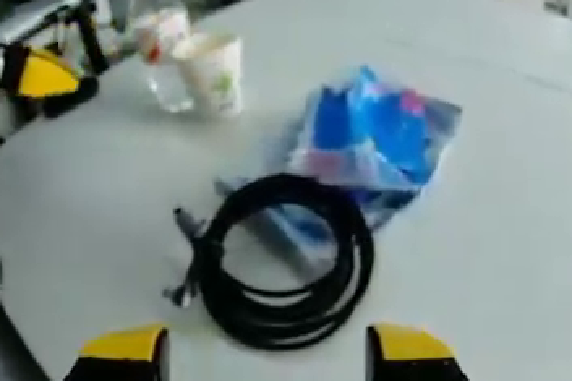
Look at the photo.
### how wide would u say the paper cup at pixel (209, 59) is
approximately 5.8 cm

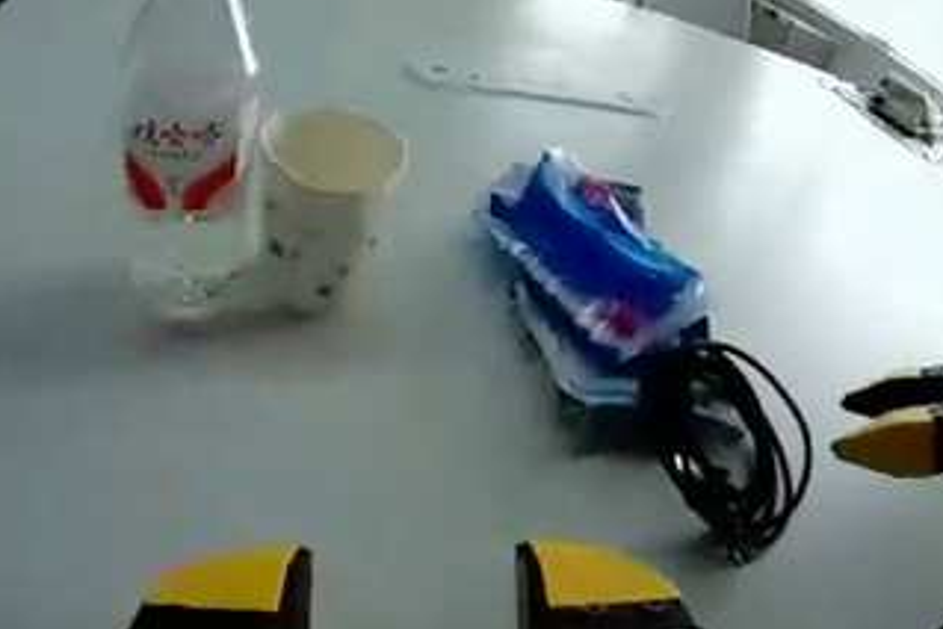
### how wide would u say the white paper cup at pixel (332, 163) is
approximately 5.1 cm

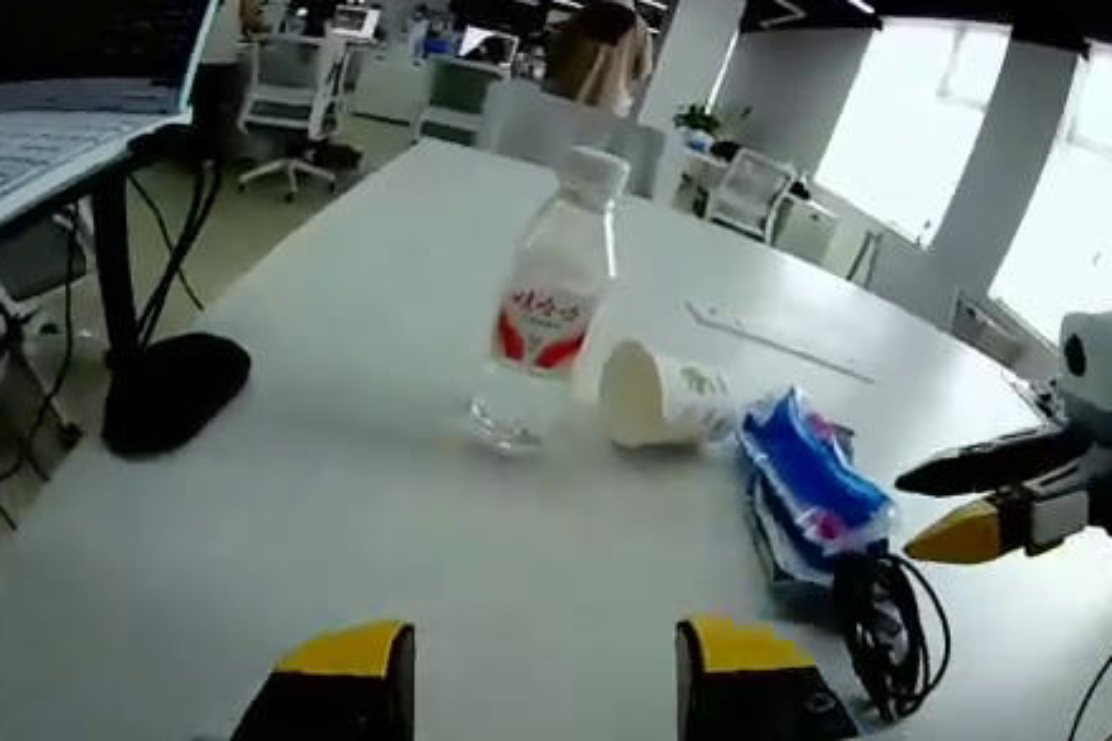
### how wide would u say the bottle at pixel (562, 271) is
approximately 4.7 cm

